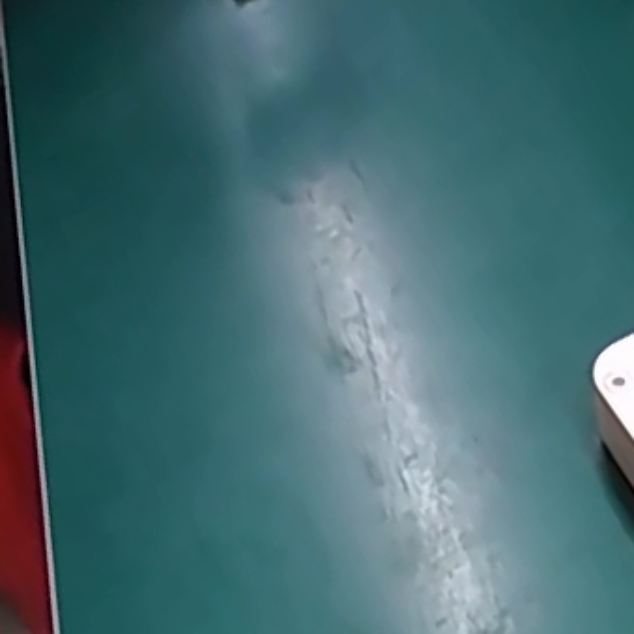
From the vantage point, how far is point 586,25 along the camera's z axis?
598 millimetres

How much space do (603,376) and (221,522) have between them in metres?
0.160

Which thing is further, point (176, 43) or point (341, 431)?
point (176, 43)

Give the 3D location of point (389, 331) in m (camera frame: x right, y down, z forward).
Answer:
(0.033, 0.007, 0.472)

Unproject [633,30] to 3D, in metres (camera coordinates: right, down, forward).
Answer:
(0.177, -0.160, 0.584)

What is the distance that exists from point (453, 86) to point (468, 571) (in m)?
0.295

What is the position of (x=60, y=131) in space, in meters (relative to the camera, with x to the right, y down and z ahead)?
(-0.138, -0.100, 0.576)

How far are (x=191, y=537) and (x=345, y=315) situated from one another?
0.121 meters

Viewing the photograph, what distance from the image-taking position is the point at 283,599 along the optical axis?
40.3 centimetres

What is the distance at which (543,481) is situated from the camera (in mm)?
418

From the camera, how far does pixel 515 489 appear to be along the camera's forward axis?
0.419 m

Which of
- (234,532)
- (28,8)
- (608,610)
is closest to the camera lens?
(608,610)

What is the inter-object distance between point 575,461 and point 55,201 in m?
0.308

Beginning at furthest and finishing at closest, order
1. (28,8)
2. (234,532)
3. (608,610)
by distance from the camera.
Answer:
(28,8)
(234,532)
(608,610)

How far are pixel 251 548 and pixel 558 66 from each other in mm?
324

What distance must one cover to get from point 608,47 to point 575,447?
264mm

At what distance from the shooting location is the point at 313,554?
413 mm

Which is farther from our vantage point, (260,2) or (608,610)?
(260,2)

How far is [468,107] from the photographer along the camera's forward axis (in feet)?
1.879

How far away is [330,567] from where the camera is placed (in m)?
0.409

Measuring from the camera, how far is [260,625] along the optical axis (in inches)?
15.75

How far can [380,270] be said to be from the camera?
49.8cm
